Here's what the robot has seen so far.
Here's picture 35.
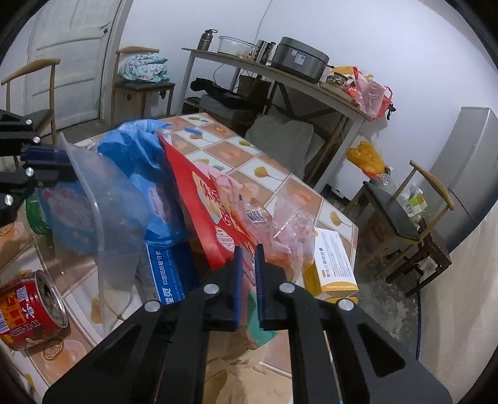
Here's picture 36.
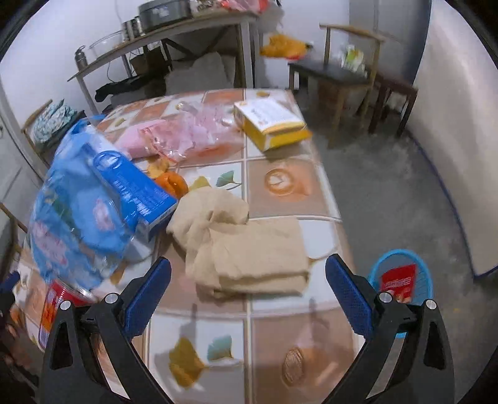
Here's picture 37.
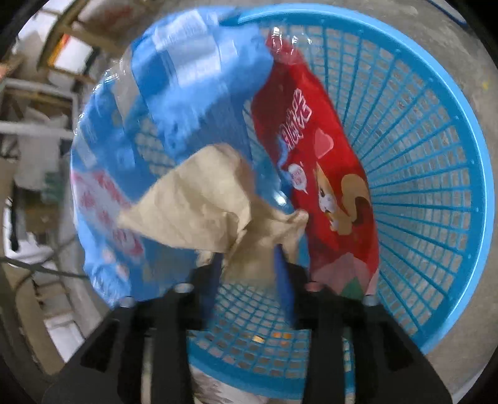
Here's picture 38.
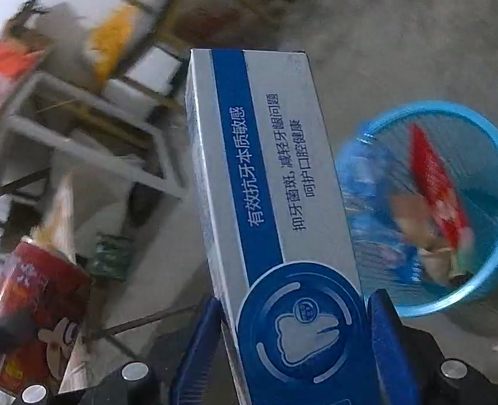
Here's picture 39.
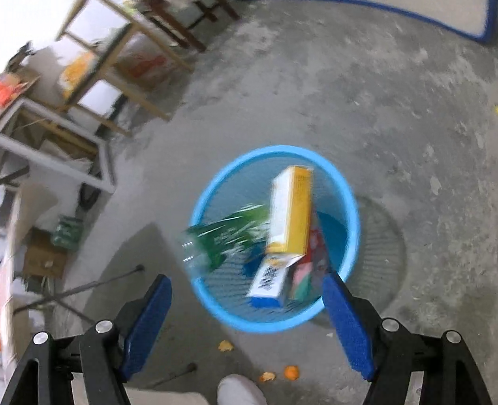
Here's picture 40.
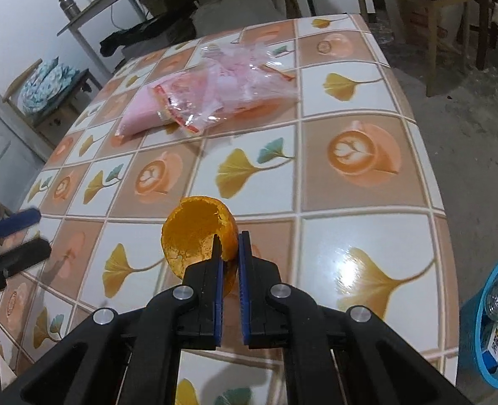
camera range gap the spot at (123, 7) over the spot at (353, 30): 909 mm
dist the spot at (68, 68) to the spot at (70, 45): 229 mm
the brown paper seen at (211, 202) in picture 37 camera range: 103 mm
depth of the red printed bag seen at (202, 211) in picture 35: 122 mm
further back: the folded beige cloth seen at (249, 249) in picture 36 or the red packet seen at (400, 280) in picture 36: The red packet
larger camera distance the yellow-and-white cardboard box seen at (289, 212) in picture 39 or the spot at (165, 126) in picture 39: The spot at (165, 126) in picture 39
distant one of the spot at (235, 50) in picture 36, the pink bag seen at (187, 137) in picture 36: The spot at (235, 50) in picture 36
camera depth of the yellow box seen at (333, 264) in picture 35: 247 mm
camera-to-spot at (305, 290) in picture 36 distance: 159 mm
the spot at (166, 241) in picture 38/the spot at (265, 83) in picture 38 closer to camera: The spot at (265, 83) in picture 38
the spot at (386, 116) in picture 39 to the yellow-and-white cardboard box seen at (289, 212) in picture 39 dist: 388 mm
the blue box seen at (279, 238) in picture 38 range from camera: 113 mm
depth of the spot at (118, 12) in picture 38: 1825 mm
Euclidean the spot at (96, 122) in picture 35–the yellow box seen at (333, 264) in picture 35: 2014 mm
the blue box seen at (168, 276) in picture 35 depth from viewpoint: 142 mm
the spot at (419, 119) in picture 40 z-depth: 733 mm
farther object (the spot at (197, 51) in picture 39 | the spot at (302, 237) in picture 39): The spot at (197, 51) in picture 39
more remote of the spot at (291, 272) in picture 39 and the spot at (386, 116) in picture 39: The spot at (386, 116) in picture 39
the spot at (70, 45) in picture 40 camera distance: 1229 mm
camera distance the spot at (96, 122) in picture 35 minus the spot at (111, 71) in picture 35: 234 mm
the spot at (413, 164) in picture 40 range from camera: 172 mm
